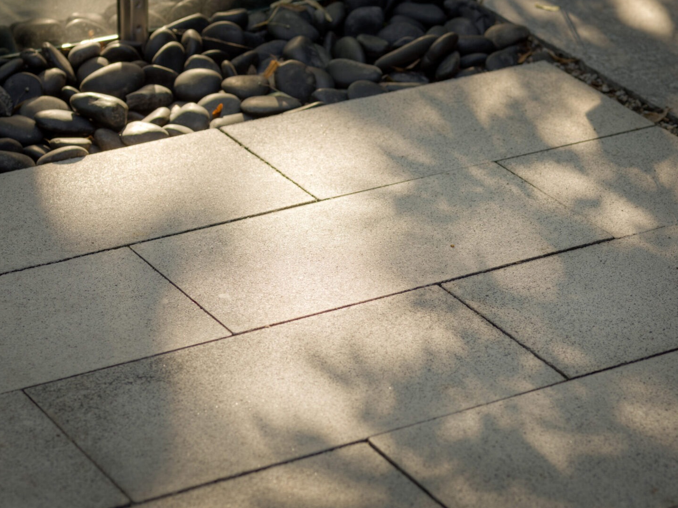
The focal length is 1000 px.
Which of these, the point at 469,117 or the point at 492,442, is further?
the point at 469,117

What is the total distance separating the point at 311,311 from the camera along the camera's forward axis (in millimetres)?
4180

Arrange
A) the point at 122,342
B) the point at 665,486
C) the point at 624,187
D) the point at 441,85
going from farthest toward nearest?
the point at 441,85
the point at 624,187
the point at 122,342
the point at 665,486

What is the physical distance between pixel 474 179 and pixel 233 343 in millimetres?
1769

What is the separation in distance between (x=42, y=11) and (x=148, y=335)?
3.31 m

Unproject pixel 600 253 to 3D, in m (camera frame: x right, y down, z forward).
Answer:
(1.21, 0.00, 4.57)

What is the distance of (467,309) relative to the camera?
13.8ft

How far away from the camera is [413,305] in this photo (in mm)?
4226

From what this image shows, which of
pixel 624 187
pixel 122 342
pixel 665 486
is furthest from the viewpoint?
pixel 624 187

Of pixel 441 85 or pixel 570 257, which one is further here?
pixel 441 85

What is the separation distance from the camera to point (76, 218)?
4826 mm

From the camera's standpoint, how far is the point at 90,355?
3934 mm

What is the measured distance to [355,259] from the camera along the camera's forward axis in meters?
4.51

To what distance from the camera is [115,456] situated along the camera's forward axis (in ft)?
11.4

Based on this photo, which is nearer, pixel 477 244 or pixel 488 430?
pixel 488 430

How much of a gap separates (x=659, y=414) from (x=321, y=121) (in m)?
2.76

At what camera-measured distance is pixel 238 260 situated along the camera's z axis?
4.51 metres

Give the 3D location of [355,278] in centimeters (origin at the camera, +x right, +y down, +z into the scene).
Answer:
(7, 11, 439)

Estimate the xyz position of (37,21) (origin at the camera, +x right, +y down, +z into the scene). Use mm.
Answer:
(-1951, -1510, 6487)

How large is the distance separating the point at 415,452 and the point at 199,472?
747 millimetres

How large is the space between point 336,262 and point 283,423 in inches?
42.2

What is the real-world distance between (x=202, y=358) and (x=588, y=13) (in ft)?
14.6

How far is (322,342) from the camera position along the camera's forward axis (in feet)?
13.1
